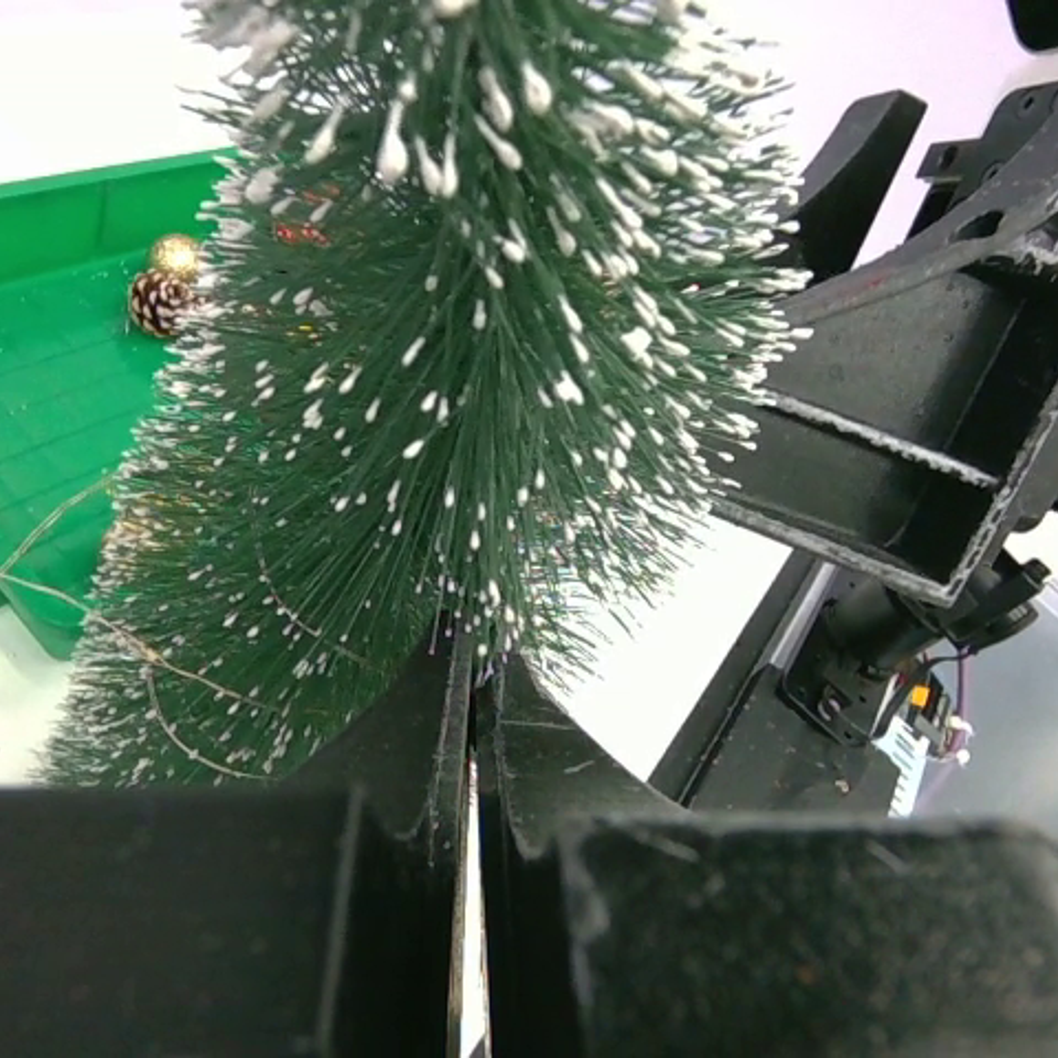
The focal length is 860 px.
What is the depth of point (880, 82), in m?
0.738
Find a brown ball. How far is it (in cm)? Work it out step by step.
Pixel: (157, 296)
Edges: (144, 327), (169, 276)
Apparent size = √((169 - 144)² + (327 - 276)²) = 57 px
Real size ≈ 3.4 cm
Distance from the camera = focal length × real size / apparent size = 860 × 3.4 / 57 = 51.3 cm
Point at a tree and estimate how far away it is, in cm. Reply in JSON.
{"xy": [450, 413], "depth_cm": 11.7}
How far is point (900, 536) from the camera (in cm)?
17.0
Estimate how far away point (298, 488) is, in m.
0.135
